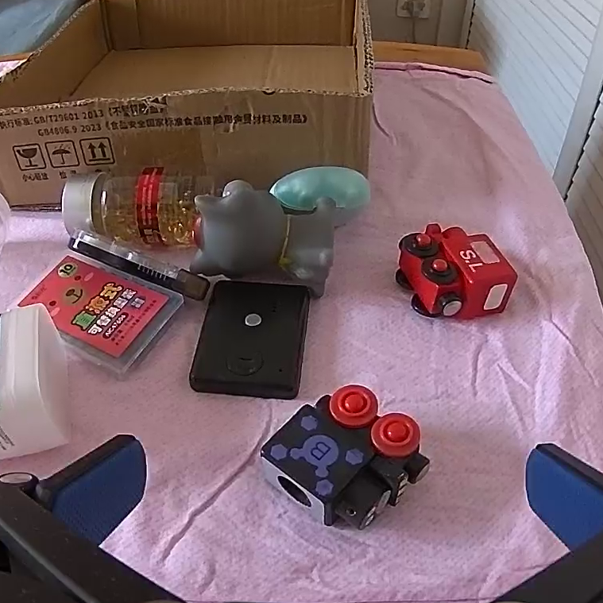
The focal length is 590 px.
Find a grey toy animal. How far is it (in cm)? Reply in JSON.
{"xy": [245, 233], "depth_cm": 28.3}
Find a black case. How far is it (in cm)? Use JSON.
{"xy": [245, 359], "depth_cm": 27.1}
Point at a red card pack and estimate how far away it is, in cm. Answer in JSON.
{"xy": [108, 312], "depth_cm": 28.6}
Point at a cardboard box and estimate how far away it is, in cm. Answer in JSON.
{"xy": [284, 51], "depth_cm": 50.1}
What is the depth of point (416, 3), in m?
1.317
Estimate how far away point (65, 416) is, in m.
0.243
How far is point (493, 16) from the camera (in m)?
1.121
